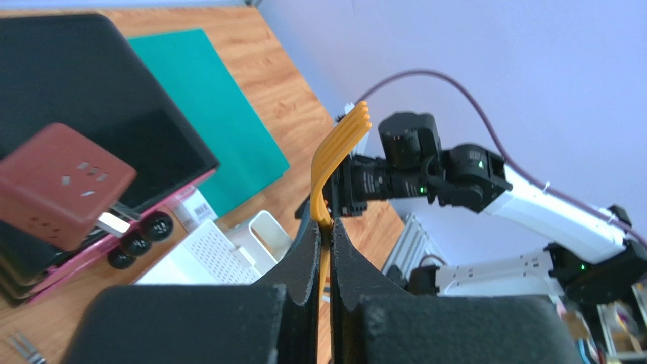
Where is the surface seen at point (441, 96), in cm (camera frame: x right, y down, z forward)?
(26.4, -20.8, 76.7)

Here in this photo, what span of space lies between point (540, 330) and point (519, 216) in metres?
0.468

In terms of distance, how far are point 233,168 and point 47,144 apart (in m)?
0.373

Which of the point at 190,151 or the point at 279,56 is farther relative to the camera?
the point at 279,56

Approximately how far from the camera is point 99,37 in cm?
31.7

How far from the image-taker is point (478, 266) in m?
0.586

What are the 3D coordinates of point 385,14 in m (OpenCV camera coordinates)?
(0.130, -0.386, 0.741)

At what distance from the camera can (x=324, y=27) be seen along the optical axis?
81.0 cm

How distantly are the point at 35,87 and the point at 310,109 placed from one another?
0.609 m

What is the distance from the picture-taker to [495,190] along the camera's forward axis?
409 mm

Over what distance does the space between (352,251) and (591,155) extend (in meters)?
0.781

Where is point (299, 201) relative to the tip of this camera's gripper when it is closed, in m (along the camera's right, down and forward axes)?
(-0.058, 0.015, 0.523)

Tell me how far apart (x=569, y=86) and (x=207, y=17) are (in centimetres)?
76.0

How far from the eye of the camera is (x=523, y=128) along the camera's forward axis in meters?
0.708

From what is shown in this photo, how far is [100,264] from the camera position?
1.302ft

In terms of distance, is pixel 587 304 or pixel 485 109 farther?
pixel 485 109

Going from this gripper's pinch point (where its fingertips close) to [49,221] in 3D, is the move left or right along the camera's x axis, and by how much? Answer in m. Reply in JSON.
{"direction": "left", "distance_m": 0.170}

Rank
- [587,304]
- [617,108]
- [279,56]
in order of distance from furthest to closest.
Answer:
1. [279,56]
2. [617,108]
3. [587,304]

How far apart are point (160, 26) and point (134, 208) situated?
0.482 m

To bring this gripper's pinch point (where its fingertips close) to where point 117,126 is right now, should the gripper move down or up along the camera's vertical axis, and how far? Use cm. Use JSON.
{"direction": "up", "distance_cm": 7.1}

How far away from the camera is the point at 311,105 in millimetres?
835

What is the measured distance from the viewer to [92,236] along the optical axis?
24.7 cm

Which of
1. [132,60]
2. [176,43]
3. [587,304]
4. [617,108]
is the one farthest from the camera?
[617,108]

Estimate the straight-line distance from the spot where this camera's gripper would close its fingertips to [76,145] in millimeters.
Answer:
179

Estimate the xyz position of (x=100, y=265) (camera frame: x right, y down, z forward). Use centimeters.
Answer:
(-27.8, 9.8, 39.7)

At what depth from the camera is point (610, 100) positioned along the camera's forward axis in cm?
62.2

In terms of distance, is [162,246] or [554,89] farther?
[554,89]
